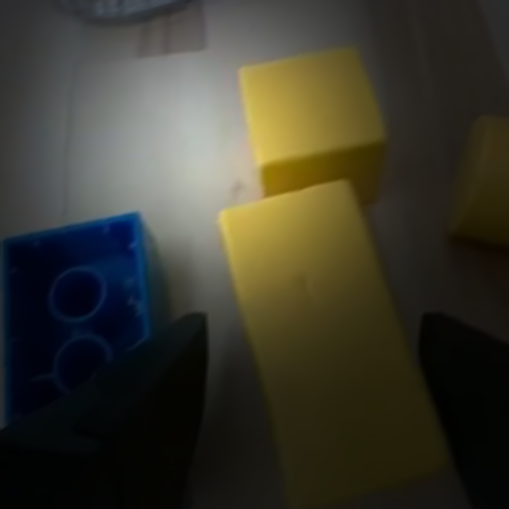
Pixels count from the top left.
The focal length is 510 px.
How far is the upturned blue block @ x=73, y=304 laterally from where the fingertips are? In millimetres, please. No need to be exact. Left 55 mm
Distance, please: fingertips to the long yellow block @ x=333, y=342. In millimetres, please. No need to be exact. Around 13 mm
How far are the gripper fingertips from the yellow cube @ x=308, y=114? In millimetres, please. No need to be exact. Around 52 mm
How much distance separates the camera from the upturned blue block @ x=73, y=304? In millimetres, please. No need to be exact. Around 119 mm
